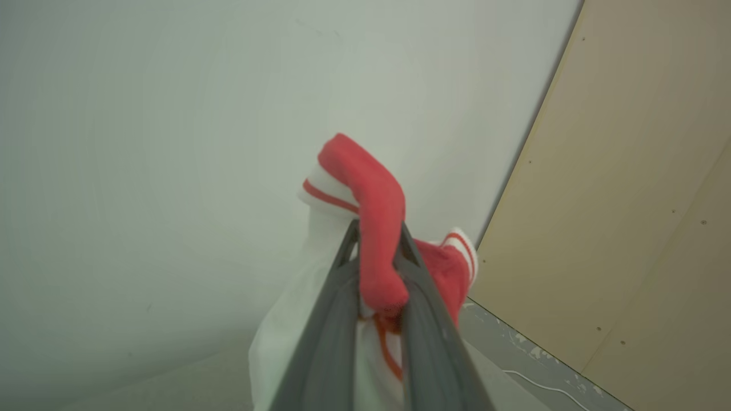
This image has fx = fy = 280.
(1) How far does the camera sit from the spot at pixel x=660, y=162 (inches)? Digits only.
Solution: 25.8
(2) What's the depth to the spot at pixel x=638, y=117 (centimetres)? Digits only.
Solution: 67.7
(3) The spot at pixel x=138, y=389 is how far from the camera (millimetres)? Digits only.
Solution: 330
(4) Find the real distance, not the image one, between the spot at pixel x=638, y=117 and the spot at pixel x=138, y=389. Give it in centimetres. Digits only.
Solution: 114.2
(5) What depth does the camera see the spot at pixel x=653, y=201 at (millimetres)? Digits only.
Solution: 669
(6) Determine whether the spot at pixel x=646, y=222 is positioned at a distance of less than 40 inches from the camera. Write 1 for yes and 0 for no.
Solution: 1
